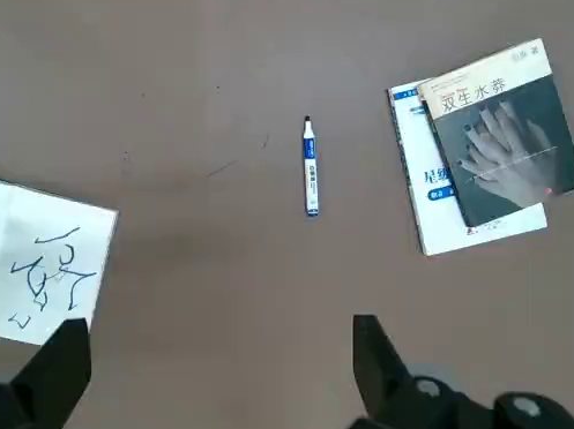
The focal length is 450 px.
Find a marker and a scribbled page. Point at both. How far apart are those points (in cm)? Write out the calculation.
Marker: at (308, 137), depth: about 60.6 cm
Scribbled page: at (57, 238), depth: about 61.0 cm
Offset across the image: about 37.0 cm
Depth offset = 61.0 - 60.6 = 0.4 cm
Distance = sqrt(offset across the image^2 + depth offset^2) = sqrt(37.0^2 + 0.4^2) = 37.0 cm
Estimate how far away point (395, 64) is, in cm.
60.5
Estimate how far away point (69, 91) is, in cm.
60.5
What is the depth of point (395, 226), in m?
0.622
